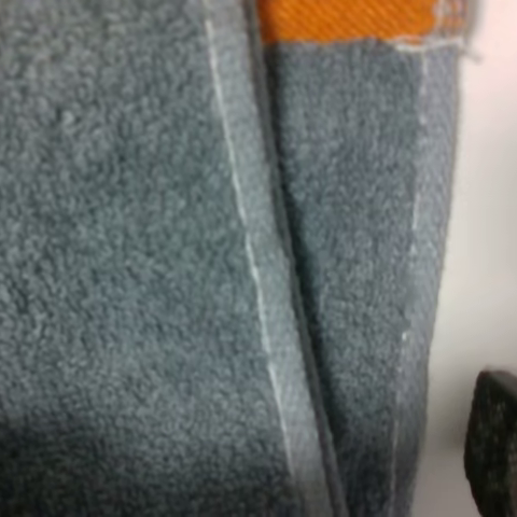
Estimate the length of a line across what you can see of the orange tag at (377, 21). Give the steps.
Physical size ≈ 3.2 cm
Edges: (261, 21), (464, 21)
Apparent size = 464 − 261 = 203 px
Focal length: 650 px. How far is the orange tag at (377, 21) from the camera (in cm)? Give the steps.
Depth = focal length × physical size / apparent size = 650 × 3.2 / 203 = 10.2 cm
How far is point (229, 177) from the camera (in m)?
0.109
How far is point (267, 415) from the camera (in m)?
0.119
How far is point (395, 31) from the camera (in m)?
0.105
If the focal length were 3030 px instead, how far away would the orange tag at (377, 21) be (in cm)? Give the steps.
Depth = focal length × physical size / apparent size = 3030 × 3.2 / 203 = 47.8 cm
